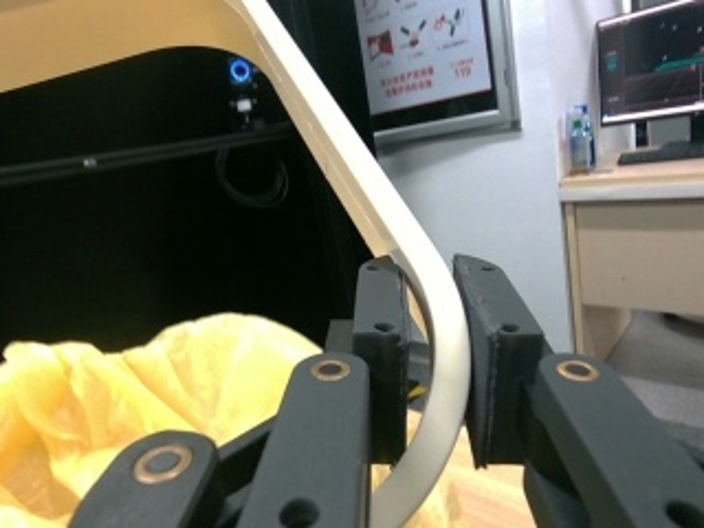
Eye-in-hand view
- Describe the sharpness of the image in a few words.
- Somewhat soft and slightly blurry
- Estimate the true distance between the spot at (498, 500) and the spot at (3, 179). Roughly is fine.
- Just about 1169 mm.
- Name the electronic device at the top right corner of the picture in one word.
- Monitor
- Could you tell me how far apart the yellow bag at (141, 386) and the spot at (172, 201) really are? Roughly is fine.
- roughly 1277 mm
- If I'm looking through this camera, how far away is the yellow bag at (141, 386)? Roughly is fine.
- 235 mm.
- the depth at the spot at (199, 333)? Roughly is fine.
- It's 255 mm away.
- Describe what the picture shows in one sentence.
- A dark gripper's two jaws are around a curved, cream-coloured bar, with a crumpled yellow plastic bag at the lower left and a monitor on a desk in the background at the right.
